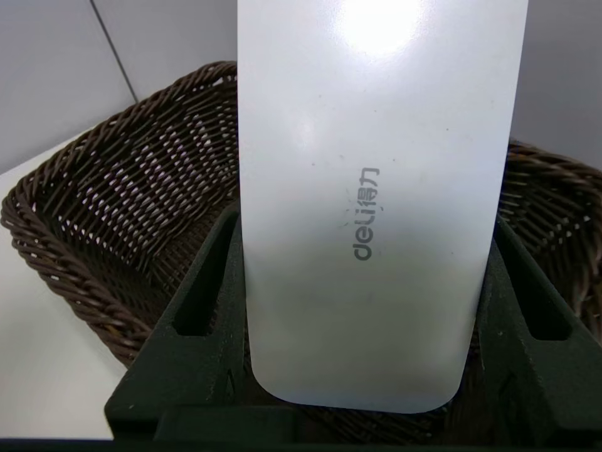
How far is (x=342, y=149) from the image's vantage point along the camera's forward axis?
0.309 ft

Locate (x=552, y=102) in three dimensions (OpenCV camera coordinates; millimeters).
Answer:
(120, -59, 188)

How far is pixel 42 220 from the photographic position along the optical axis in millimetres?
238

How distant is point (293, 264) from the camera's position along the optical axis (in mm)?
105

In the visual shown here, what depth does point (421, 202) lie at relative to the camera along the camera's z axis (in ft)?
0.31

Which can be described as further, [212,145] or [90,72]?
[90,72]

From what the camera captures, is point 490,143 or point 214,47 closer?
point 490,143

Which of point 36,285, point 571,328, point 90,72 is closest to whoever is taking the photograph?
point 571,328

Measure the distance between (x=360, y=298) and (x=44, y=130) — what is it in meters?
0.49

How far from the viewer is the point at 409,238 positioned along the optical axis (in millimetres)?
98

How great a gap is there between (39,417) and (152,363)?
0.790 feet

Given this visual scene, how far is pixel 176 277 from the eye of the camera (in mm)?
297

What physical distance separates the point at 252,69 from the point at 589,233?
166 mm

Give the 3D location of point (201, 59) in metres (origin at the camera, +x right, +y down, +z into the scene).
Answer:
(-0.090, -0.151, 0.374)

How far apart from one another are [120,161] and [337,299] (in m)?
0.23

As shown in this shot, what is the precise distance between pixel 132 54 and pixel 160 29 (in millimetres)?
91

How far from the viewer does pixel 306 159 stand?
0.315ft

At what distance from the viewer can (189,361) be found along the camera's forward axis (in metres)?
0.07

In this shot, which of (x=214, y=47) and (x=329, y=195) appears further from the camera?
(x=214, y=47)

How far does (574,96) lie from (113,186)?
27.7 cm

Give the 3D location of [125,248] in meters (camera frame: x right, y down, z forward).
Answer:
(-0.125, 0.016, 0.296)

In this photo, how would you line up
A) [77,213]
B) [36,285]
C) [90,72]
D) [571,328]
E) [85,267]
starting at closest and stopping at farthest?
[571,328] < [85,267] < [77,213] < [36,285] < [90,72]

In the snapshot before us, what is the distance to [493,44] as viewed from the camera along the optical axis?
0.08 meters
